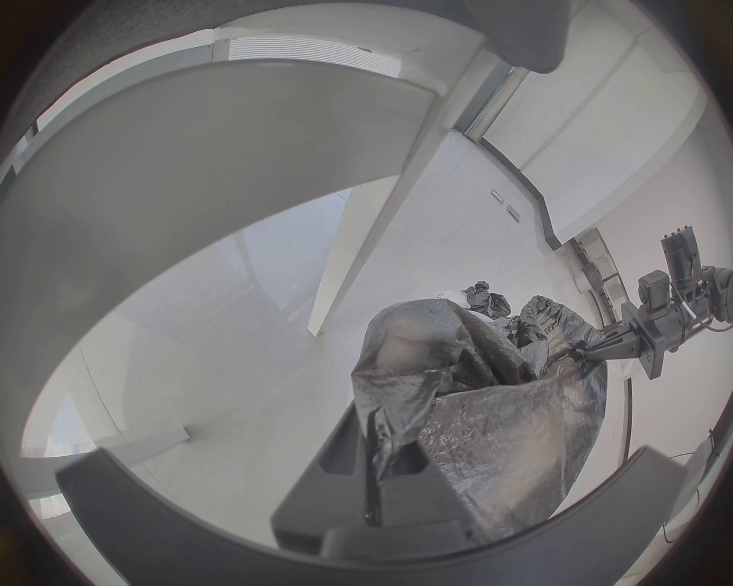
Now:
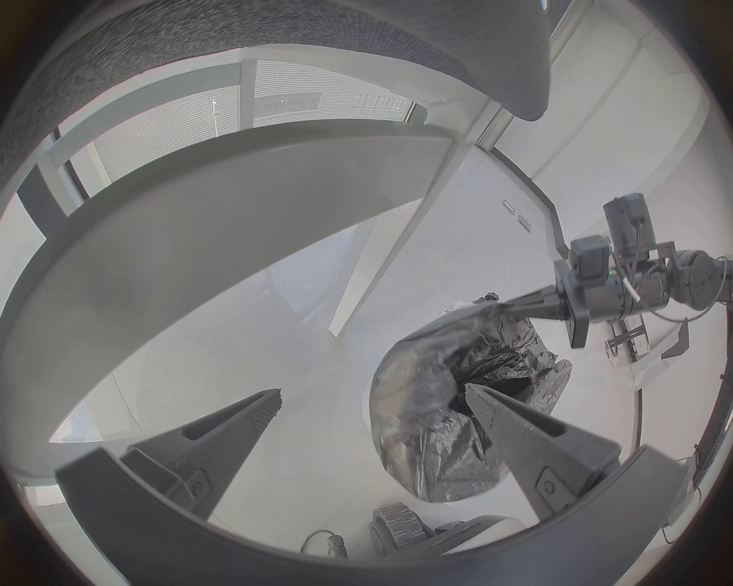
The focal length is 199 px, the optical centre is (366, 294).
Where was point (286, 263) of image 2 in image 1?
[266, 258]
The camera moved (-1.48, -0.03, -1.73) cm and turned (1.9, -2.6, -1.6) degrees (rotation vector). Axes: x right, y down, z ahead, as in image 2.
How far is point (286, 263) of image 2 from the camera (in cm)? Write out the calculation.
In image 1: (266, 258)
Lens distortion: too large to triangulate
Depth ≈ 43.8 cm
